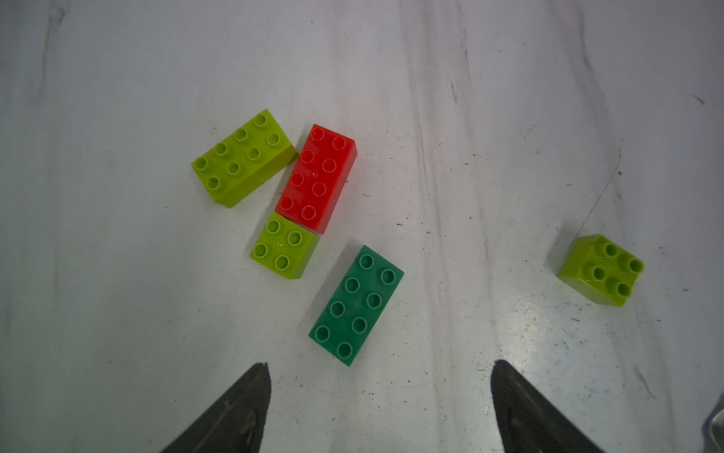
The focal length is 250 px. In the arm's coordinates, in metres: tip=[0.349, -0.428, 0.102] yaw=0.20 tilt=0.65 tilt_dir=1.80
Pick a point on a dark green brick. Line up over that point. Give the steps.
Dark green brick: pixel (356, 306)
Where the gripper would land: (377, 330)
Gap right in the image ≈ -0.012 m
Gap up in the image ≈ 0.017 m
Image right, in the arm's axes = (cos(yaw), sin(yaw)) = (cos(0.20), sin(0.20)) = (0.980, 0.199)
Image up, in the arm's axes = (-sin(yaw), cos(yaw)) = (-0.199, 0.980)
Move = gap right × image right + gap up × image up = -0.012 × (0.980, 0.199) + 0.017 × (-0.199, 0.980) = (-0.015, 0.014) m
New position = tip + move = (0.349, -0.428) + (-0.015, 0.014) = (0.334, -0.414) m
Length of the move = √((-0.015)² + 0.014²) = 0.021 m
Lined up before moving (within 0.02 m)? 0.021 ≥ 0.02, so no
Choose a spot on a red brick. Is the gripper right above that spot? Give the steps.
Red brick: pixel (317, 178)
Where the gripper would land: (377, 330)
Gap right in the image ≈ -0.039 m
Gap up in the image ≈ 0.093 m
Image right, in the arm's axes = (cos(yaw), sin(yaw)) = (cos(0.20), sin(0.20)) = (0.980, 0.199)
Image up, in the arm's axes = (-sin(yaw), cos(yaw)) = (-0.199, 0.980)
Move = gap right × image right + gap up × image up = -0.039 × (0.980, 0.199) + 0.093 × (-0.199, 0.980) = (-0.057, 0.083) m
New position = tip + move = (0.349, -0.428) + (-0.057, 0.083) = (0.292, -0.345) m
Length of the move = √((-0.057)² + 0.083²) = 0.101 m
Lined up (within 0.02 m)? 0.101 ≥ 0.02, so no
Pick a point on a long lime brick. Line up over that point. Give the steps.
Long lime brick: pixel (242, 157)
Where the gripper would land: (377, 330)
Gap right in the image ≈ -0.090 m
Gap up in the image ≈ 0.107 m
Image right, in the arm's axes = (cos(yaw), sin(yaw)) = (cos(0.20), sin(0.20)) = (0.980, 0.199)
Image up, in the arm's axes = (-sin(yaw), cos(yaw)) = (-0.199, 0.980)
Move = gap right × image right + gap up × image up = -0.090 × (0.980, 0.199) + 0.107 × (-0.199, 0.980) = (-0.109, 0.087) m
New position = tip + move = (0.349, -0.428) + (-0.109, 0.087) = (0.240, -0.341) m
Length of the move = √((-0.109)² + 0.087²) = 0.139 m
Lined up before moving (within 0.02 m)? 0.139 ≥ 0.02, so no
